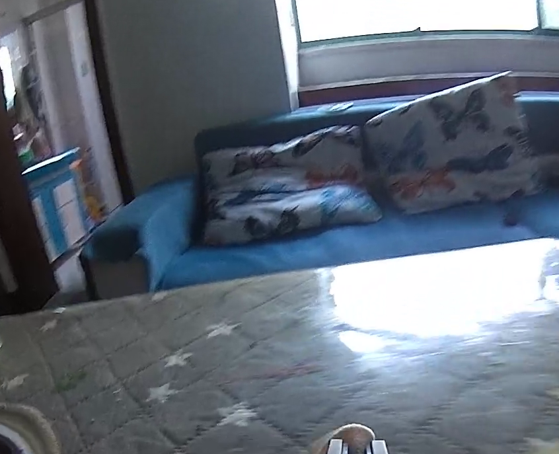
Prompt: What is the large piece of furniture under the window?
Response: It is a blue sofa.

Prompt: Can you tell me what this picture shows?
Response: A living room with patterned cushions on a blue sofa, seen across a shiny table cover with a star pattern, with a window above and a doorway on the left.

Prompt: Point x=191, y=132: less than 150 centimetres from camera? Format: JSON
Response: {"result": false}

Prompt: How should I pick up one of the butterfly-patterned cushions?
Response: Grip a corner and lift gently.

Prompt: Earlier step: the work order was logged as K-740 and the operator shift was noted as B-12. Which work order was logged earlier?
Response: K-740

